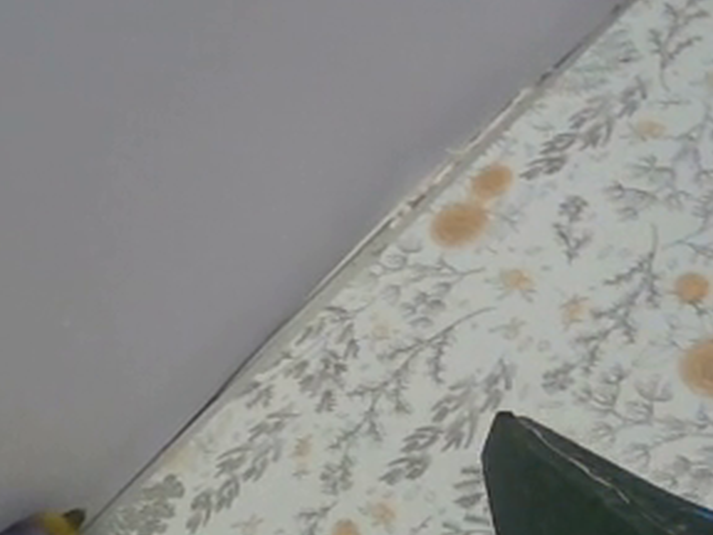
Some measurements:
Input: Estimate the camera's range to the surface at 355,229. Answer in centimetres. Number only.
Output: 72.0
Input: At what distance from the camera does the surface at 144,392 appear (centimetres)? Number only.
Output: 65.8
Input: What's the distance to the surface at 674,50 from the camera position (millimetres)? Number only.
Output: 719
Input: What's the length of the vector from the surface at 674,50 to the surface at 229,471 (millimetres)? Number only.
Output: 424
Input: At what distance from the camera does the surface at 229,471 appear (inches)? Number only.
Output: 25.3
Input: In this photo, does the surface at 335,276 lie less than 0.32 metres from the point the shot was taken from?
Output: no
